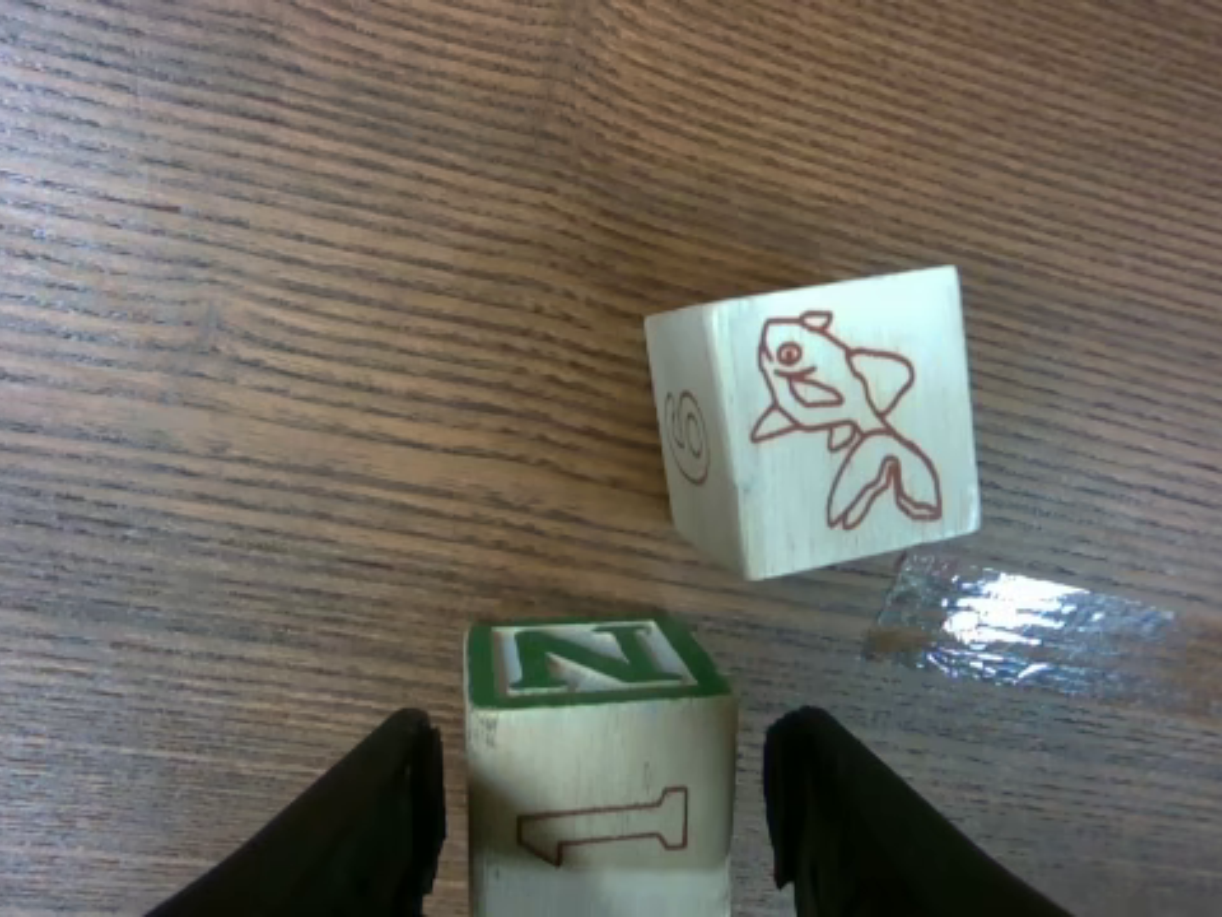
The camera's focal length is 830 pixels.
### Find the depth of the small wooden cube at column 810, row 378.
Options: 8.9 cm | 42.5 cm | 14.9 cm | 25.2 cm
8.9 cm

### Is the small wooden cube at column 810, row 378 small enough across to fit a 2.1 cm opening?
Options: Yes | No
No

